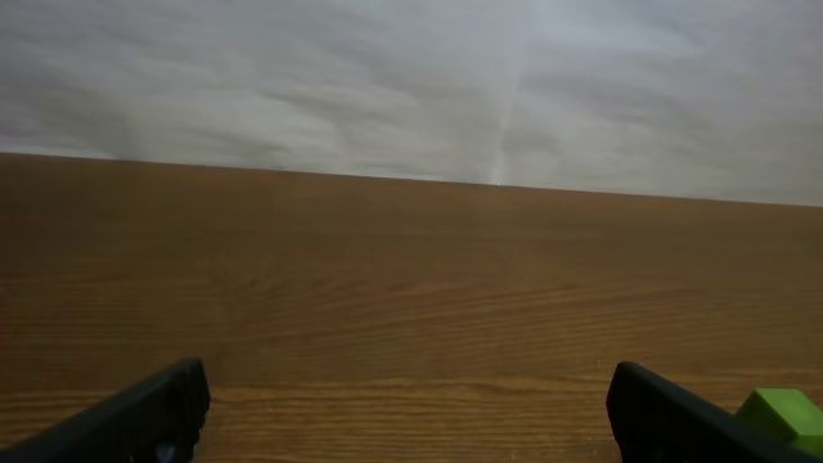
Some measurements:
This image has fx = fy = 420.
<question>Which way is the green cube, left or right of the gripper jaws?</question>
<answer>right</answer>
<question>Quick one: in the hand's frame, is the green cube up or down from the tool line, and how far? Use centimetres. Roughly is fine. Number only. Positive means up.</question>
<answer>-9</answer>
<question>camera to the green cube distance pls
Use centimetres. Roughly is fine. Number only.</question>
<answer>20</answer>
